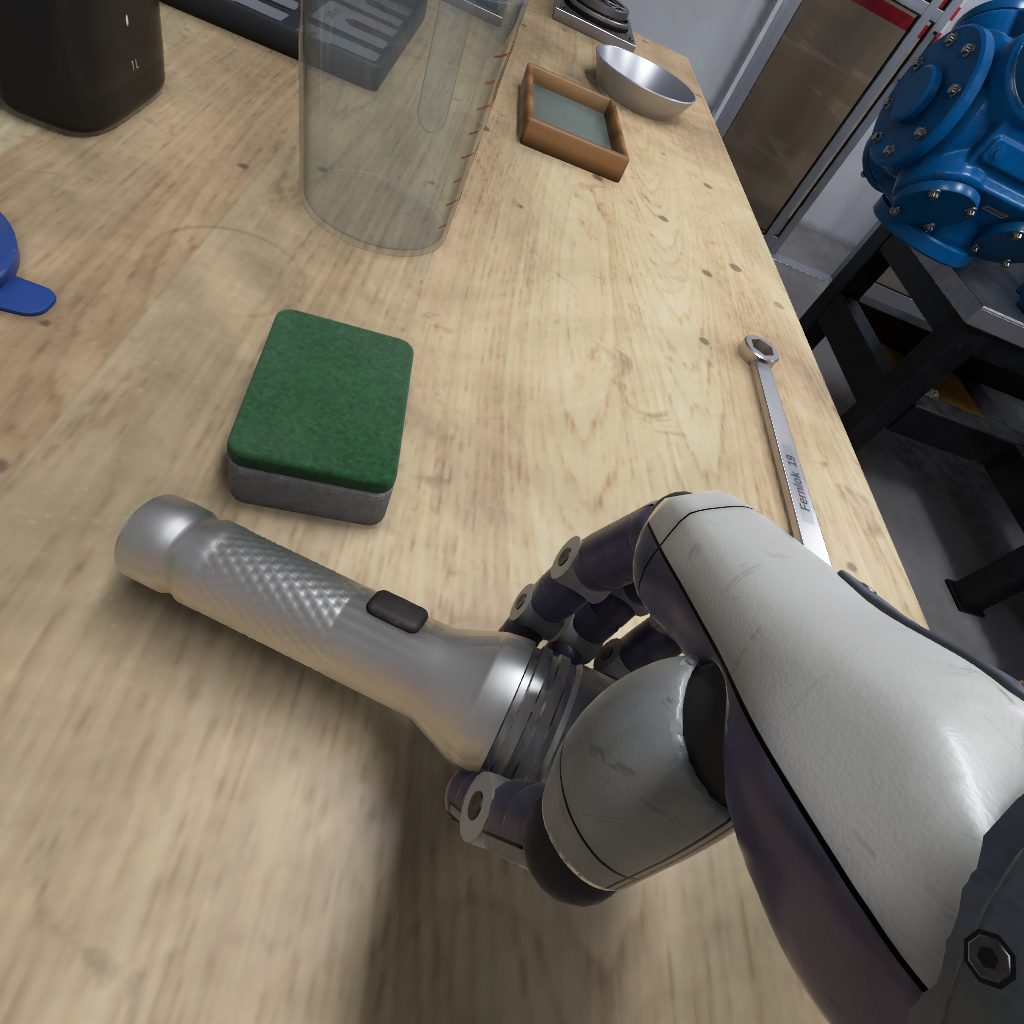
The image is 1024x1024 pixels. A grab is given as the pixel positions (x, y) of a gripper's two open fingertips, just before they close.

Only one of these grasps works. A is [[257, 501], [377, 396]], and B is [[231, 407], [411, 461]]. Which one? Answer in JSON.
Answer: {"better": "B", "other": "finger_hits_object"}

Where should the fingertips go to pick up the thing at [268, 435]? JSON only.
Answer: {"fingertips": [[227, 404], [420, 447]]}

